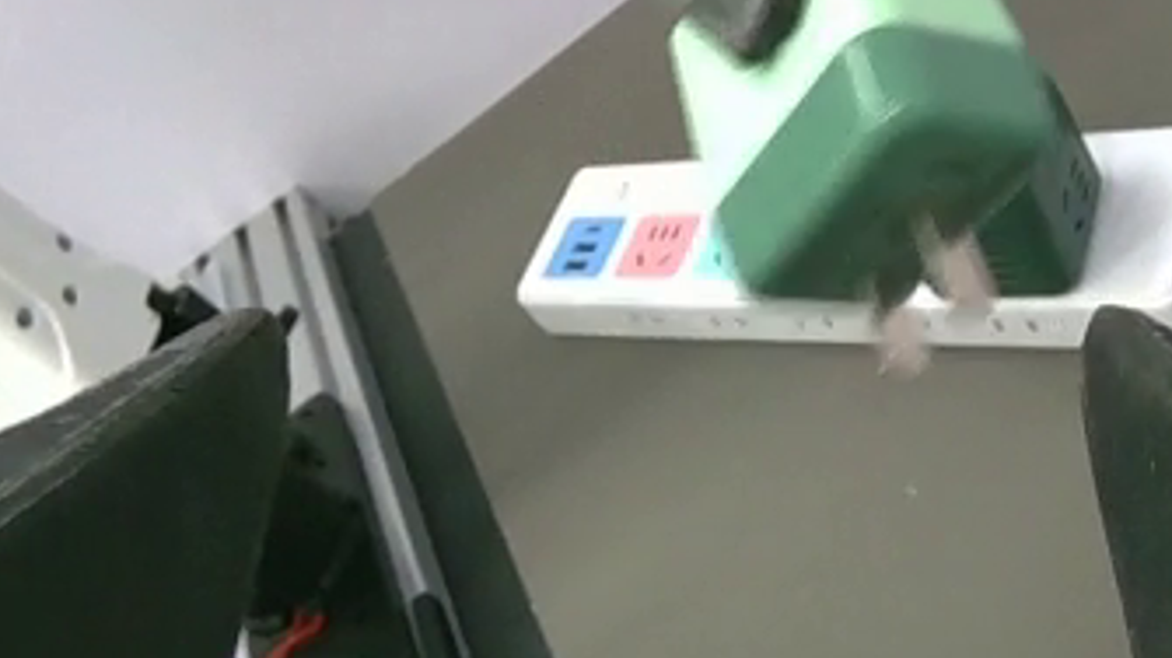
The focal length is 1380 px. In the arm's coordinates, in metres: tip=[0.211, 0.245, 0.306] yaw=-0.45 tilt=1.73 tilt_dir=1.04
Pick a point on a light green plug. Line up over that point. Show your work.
Light green plug: pixel (855, 148)
Spot straight below the gripper: below the picture
Gap right in the picture ≈ 0.022 m
Gap up in the picture ≈ 0.016 m
Picture right, in the arm's axes = (cos(yaw), sin(yaw)) = (cos(-0.45), sin(-0.45)) = (0.900, -0.435)
Picture up, in the arm's axes = (-sin(yaw), cos(yaw)) = (0.435, 0.900)
Move = gap right × picture right + gap up × picture up = 0.022 × (0.900, -0.435) + 0.016 × (0.435, 0.900) = (0.027, 0.005) m
Goal = tip + move = (0.211, 0.245) + (0.027, 0.005) = (0.238, 0.250) m
Distance to move = √(0.027² + 0.005²) = 0.027 m
Already lined up (within 0.02 m)? 0.027 ≥ 0.02, so no
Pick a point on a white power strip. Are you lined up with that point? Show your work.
White power strip: pixel (631, 264)
Spot straight below the gripper: below the picture
Gap right in the picture ≈ -0.169 m
Gap up in the picture ≈ 0.323 m
Picture right, in the arm's axes = (cos(yaw), sin(yaw)) = (cos(-0.45), sin(-0.45)) = (0.900, -0.435)
Picture up, in the arm's axes = (-sin(yaw), cos(yaw)) = (0.435, 0.900)
Move = gap right × picture right + gap up × picture up = -0.169 × (0.900, -0.435) + 0.323 × (0.435, 0.900) = (-0.012, 0.364) m
Goal = tip + move = (0.211, 0.245) + (-0.012, 0.364) = (0.199, 0.609) m
Distance to move = √((-0.012)² + 0.364²) = 0.364 m
Lined up (within 0.02 m)? 0.364 ≥ 0.02, so no
